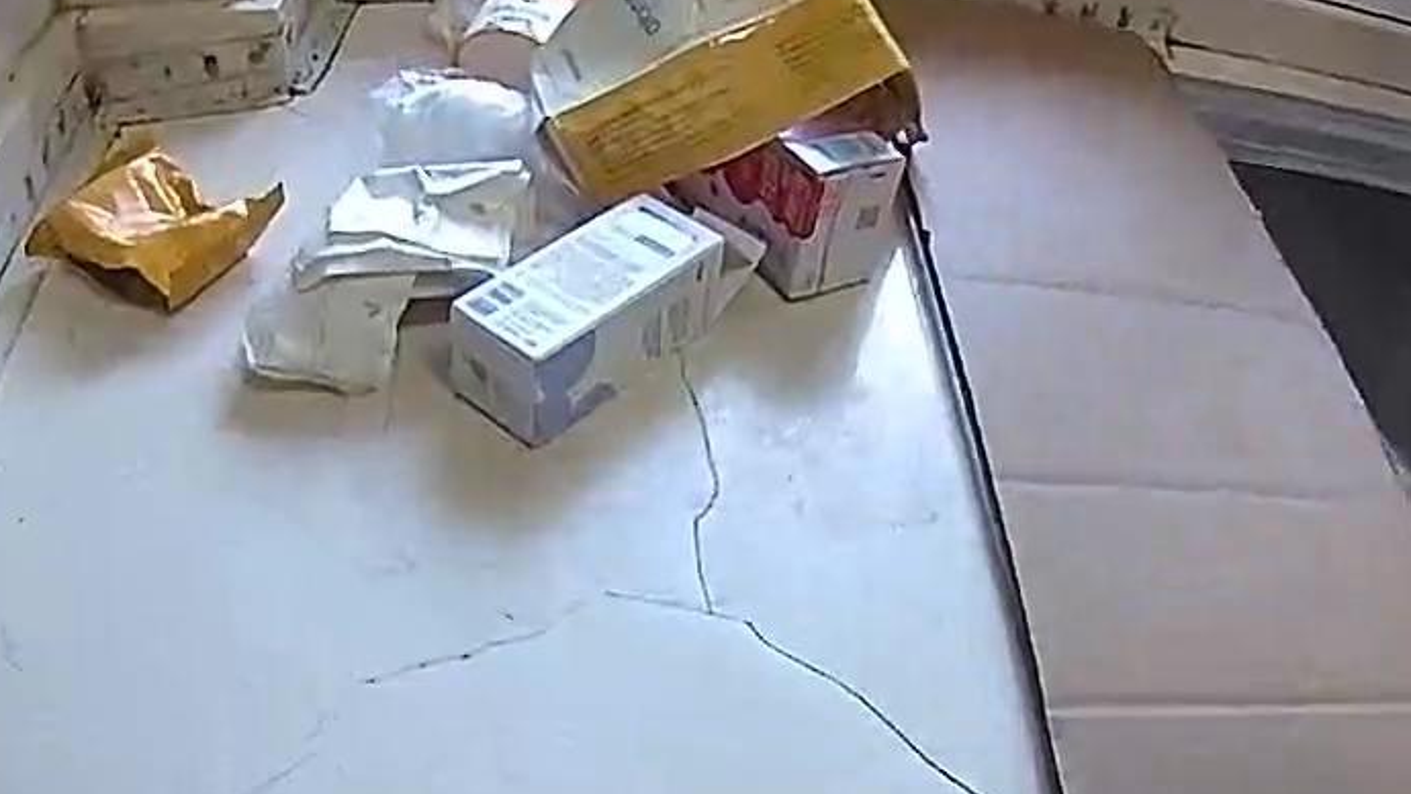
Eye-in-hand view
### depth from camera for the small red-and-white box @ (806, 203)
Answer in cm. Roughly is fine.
The small red-and-white box @ (806, 203) sits about 40 centimetres away.

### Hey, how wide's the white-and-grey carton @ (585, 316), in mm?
The white-and-grey carton @ (585, 316): about 52 millimetres.

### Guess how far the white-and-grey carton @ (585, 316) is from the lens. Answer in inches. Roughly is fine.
That's 14 inches.

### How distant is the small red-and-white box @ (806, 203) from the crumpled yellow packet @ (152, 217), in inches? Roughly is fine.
Roughly 9 inches in a straight line.

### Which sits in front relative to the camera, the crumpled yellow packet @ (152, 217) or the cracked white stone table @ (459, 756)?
The nearer one is the cracked white stone table.

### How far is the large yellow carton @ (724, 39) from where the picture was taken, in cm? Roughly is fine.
About 40 centimetres from the camera.

